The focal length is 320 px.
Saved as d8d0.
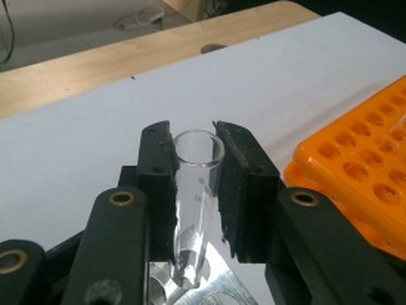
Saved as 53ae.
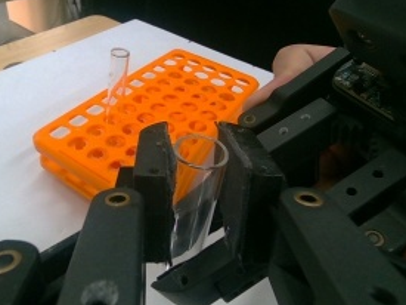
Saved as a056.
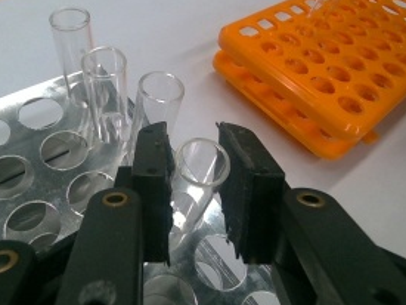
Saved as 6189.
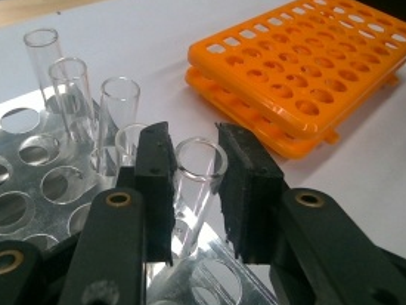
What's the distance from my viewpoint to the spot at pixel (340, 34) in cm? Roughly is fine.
33cm
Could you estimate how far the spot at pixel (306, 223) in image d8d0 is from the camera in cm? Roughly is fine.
7cm
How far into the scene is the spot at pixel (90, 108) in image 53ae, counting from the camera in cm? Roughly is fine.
31cm
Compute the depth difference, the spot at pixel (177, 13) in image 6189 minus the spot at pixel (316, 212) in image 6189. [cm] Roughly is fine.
32cm
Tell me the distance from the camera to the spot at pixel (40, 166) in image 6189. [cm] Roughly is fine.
13cm
